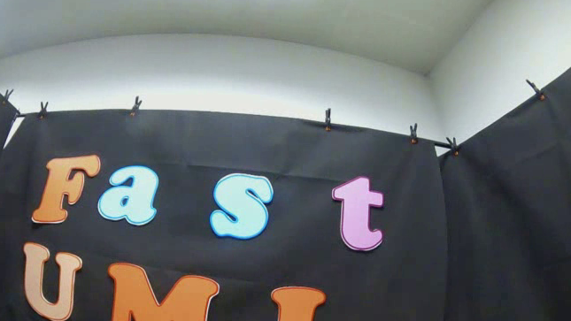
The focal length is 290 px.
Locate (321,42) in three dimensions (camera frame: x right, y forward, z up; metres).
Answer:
(0.247, 1.699, 0.883)

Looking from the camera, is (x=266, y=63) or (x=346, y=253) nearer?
(x=346, y=253)

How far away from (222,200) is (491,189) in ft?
2.424

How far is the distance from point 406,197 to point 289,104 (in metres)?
0.872

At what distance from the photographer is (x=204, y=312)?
0.507 meters

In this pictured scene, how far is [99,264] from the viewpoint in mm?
519

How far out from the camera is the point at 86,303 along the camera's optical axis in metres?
0.468

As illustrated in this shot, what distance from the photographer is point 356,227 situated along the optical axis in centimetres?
66.0

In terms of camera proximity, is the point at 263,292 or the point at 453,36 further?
the point at 453,36

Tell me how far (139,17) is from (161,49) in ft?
1.117

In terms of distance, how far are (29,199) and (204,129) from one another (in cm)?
56.2

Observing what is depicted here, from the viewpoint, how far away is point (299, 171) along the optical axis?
716 millimetres

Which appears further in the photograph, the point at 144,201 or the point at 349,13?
the point at 349,13

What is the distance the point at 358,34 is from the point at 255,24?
628 millimetres

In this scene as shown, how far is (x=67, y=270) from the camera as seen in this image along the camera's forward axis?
1.593 ft

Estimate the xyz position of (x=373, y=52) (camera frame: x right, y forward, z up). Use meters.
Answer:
(0.597, 1.738, 0.851)

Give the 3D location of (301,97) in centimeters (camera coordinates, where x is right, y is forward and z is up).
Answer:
(8.7, 145.7, 37.8)

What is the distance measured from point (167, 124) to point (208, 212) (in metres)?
0.305

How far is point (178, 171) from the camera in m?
0.663

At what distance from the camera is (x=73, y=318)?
1.435ft

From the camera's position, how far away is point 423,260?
66.0 centimetres
